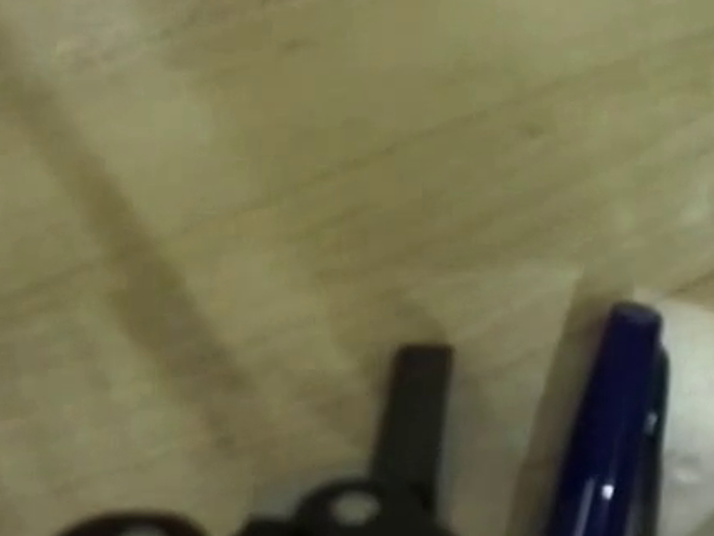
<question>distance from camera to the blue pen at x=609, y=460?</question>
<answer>6.1 inches.</answer>
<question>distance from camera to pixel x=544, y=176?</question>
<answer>6.1 inches.</answer>
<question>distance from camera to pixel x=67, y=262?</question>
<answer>6.3 inches.</answer>
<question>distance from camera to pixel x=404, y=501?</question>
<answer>4.7 inches.</answer>
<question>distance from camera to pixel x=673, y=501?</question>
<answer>6.7 inches.</answer>
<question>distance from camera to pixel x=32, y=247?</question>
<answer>6.2 inches.</answer>
